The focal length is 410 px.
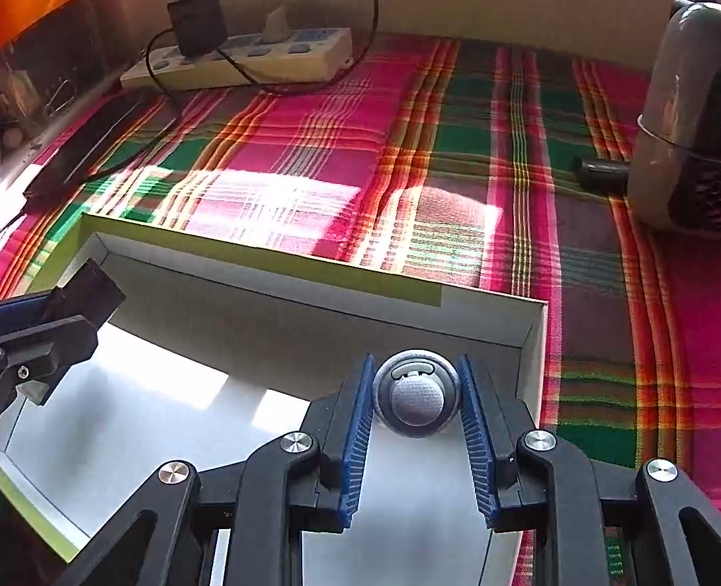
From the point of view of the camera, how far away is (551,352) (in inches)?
6.20

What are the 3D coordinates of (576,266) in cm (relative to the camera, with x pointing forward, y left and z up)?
(18.0, -10.6, 1.2)

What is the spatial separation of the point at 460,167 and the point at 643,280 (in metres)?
0.124

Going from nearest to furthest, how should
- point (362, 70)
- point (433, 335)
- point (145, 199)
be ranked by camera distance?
point (433, 335), point (145, 199), point (362, 70)

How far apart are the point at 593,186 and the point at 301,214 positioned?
0.172 metres

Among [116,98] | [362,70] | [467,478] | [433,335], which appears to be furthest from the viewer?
[116,98]

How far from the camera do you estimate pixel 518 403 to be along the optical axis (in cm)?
9.2

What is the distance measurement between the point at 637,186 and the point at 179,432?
25.2cm

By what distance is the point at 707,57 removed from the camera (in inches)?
3.97

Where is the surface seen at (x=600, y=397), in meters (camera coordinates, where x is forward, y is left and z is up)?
(0.142, -0.097, -0.045)

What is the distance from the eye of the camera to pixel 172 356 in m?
0.175

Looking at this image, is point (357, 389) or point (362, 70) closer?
point (357, 389)

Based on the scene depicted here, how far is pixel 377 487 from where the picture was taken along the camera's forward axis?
0.136m

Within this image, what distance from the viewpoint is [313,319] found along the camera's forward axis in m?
0.177

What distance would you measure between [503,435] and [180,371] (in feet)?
0.473

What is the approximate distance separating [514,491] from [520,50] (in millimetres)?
401

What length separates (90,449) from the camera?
151 mm

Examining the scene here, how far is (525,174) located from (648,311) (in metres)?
0.108

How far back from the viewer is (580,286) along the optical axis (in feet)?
0.568

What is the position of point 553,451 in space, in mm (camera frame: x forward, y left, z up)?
(72, -38, -33)

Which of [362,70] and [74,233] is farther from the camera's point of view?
[362,70]

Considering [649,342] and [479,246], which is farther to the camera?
[479,246]

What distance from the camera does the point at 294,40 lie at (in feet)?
1.049
